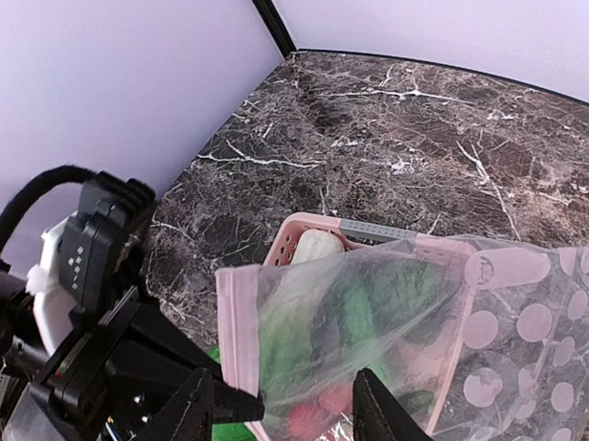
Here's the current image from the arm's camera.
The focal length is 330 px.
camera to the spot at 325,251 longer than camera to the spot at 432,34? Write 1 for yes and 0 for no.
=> 0
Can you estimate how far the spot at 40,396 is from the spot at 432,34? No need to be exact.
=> approx 67 cm
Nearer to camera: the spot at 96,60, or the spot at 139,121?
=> The spot at 96,60 is in front.
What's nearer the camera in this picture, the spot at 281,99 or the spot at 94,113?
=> Should be the spot at 94,113.
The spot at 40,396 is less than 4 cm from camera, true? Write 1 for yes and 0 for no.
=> 0
